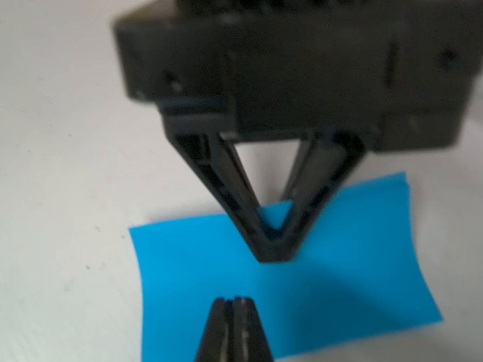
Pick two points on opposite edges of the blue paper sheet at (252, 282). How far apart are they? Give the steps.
Actual size ≈ 12.0 cm
Edges: (143, 306), (413, 248)
Size in pixels = √((413 - 143)² + (306 - 248)²) = 276 px
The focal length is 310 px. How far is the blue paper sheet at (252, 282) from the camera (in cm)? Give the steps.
Distance from the camera = focal length · actual size / size in pixels = 310 · 12.0 / 276 = 13.5 cm
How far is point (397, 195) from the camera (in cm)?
14.6
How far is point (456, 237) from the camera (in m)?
0.14
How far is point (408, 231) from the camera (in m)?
0.14
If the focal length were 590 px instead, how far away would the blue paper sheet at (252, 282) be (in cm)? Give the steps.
Distance from the camera = focal length · actual size / size in pixels = 590 · 12.0 / 276 = 25.7 cm
